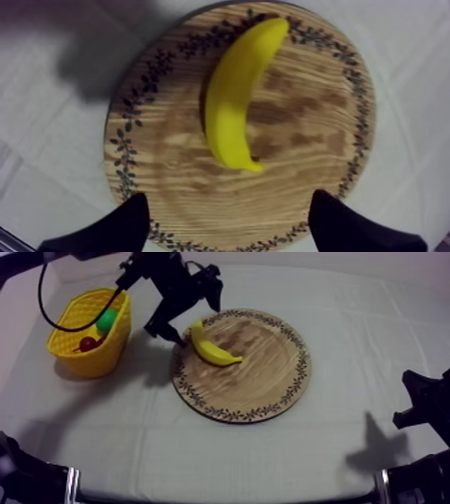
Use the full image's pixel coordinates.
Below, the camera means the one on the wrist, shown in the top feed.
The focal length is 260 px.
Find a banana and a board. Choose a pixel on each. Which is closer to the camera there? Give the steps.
Banana: pixel (236, 100), depth: about 21.6 cm
Board: pixel (309, 128), depth: about 27.0 cm
Depths: 21.6 < 27.0
Closer to the camera: banana
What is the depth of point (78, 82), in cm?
20.0
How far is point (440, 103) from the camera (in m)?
0.337
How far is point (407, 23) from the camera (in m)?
0.263
